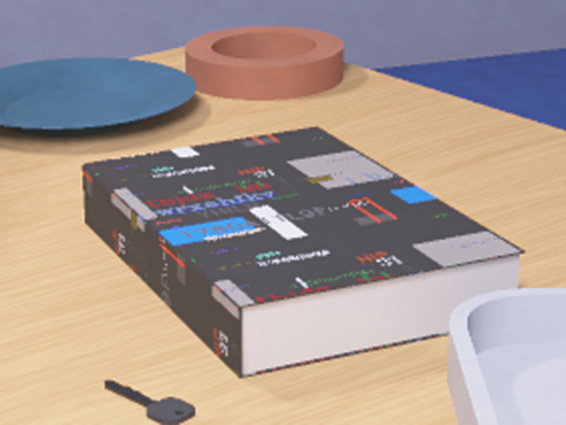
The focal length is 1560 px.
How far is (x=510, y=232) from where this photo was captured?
0.861 meters

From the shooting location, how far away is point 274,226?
30.45 inches

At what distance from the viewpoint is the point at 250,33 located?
1.173 m

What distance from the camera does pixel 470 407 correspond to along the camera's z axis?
625 mm

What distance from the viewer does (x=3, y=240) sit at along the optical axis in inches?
33.55

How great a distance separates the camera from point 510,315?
719mm

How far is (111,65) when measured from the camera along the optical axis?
1.132 meters
